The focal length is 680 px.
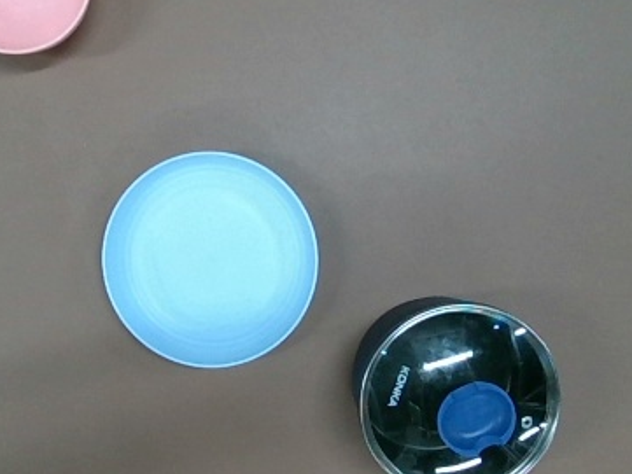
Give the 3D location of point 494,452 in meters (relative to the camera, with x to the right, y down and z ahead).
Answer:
(0.151, 0.184, 0.575)

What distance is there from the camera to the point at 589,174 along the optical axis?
664mm

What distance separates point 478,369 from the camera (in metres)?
0.57

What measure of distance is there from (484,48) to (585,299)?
0.26m

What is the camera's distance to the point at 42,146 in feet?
2.05

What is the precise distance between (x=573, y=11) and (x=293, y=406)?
452 mm

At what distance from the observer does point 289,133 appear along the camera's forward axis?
25.28 inches

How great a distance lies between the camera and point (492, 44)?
65.3 centimetres

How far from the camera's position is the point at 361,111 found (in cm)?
64.6

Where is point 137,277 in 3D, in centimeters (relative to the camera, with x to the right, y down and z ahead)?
(-16.9, 3.8, 62.7)

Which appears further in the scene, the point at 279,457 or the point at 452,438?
the point at 279,457

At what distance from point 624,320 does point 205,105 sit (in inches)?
17.72

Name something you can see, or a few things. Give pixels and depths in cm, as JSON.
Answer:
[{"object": "blue plate", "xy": [212, 259], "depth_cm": 63.9}]

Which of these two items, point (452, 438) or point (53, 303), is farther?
point (53, 303)

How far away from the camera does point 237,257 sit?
640 millimetres

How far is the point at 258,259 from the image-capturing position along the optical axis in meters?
0.64

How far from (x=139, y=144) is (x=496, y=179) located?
336mm
